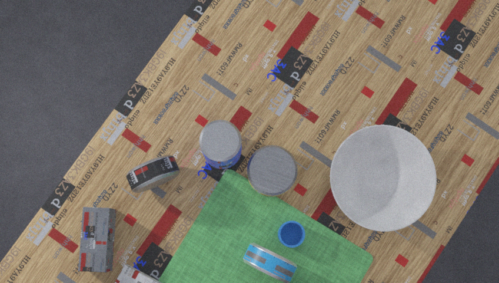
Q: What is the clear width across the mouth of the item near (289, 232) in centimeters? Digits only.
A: 3.8
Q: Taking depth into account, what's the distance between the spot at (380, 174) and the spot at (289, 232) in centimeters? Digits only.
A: 18.6
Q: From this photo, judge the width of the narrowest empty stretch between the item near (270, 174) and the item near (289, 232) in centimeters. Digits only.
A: 4.6
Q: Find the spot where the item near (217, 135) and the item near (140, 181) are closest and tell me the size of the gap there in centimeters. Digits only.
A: 4.6
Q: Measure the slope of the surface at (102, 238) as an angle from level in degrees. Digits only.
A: 0
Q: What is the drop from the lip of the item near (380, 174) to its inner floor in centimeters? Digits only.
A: 5.3
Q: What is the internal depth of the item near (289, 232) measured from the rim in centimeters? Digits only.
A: 2.7
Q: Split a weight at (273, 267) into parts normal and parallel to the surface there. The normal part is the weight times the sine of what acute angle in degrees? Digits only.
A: 82
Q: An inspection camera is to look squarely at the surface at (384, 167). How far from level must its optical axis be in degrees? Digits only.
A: 90
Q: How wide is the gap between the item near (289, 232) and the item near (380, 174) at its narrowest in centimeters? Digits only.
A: 7.0
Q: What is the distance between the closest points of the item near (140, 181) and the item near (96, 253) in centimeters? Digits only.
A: 4.3
